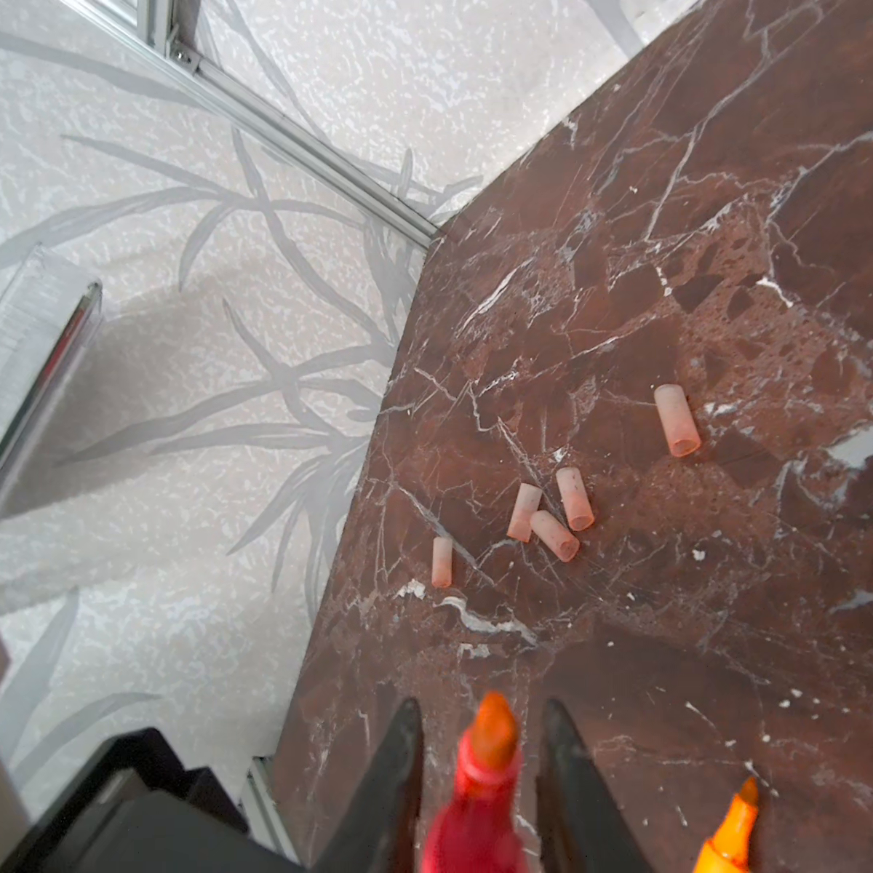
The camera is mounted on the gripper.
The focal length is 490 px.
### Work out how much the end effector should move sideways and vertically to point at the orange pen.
9.5 centimetres to the right and 11.8 centimetres down to line up with the orange pen.

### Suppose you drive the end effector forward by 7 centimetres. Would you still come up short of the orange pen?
Nope.

